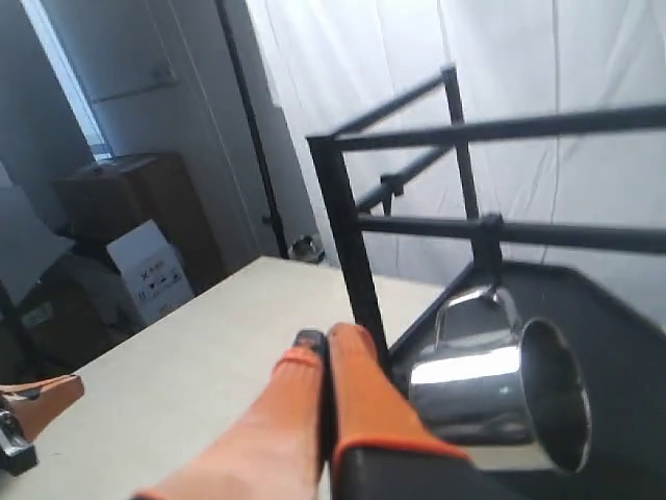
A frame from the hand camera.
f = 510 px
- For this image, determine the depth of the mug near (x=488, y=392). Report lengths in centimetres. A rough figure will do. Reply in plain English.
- Roughly 29 cm.
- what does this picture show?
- a gripper with orange and black fingers is close to a shiny metal mug lying on its side by a black rack on a pale table.
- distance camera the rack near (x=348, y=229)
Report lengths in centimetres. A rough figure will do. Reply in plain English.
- Its depth is about 37 cm.
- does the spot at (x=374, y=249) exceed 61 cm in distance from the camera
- Yep.
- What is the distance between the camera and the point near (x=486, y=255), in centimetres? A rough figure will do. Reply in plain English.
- I'd estimate 31 cm.
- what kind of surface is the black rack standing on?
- a pale tabletop
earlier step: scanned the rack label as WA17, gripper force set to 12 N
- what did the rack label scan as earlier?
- the rack label scanned as WA17.
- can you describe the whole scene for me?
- a shiny metal mug lies on its side by a black rack on a pale table, with orange and black gripper fingers right in front of the camera. behind the table there are cardboard boxes on the left and a white curtain or sheet hanging on the right. another orange and black piece pokes in at the left edge.
